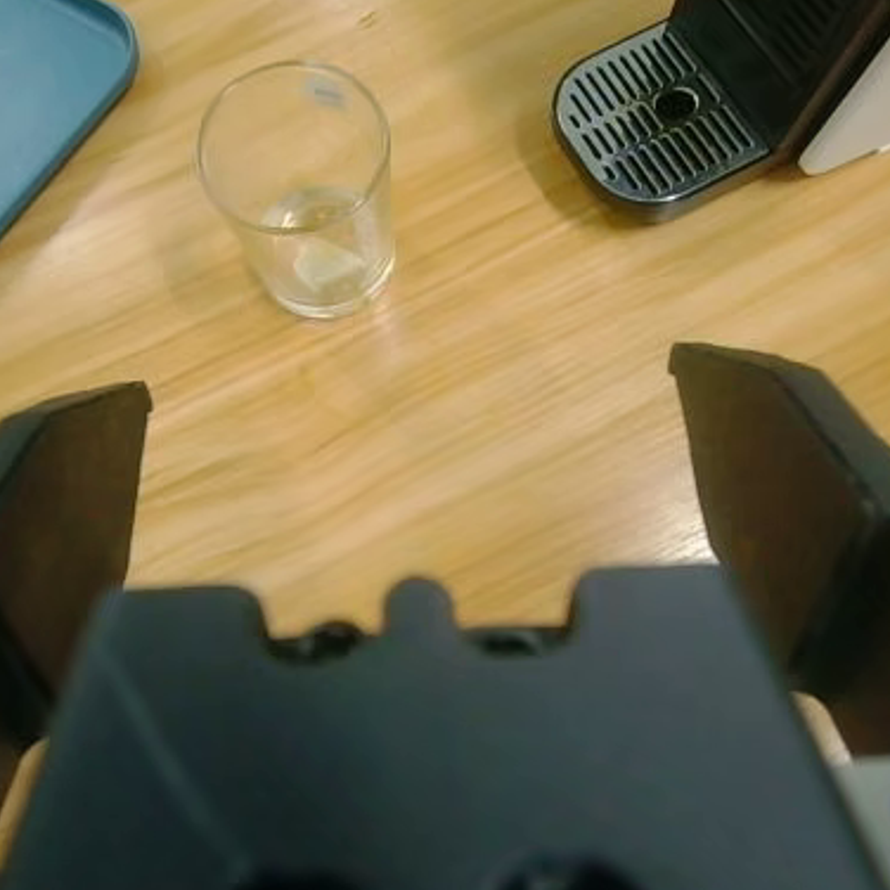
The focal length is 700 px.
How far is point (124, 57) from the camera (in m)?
0.37
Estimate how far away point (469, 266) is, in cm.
33.2
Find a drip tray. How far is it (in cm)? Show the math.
Location: (645, 119)
Edges: (595, 56), (705, 195)
Apparent span = √((705 − 595)² + (195 − 56)²) = 177 px
Real span ≈ 8.4 cm
Distance from the camera = focal length × real span / apparent span = 700 × 8.4 / 177 = 33.2 cm
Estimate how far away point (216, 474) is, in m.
0.31
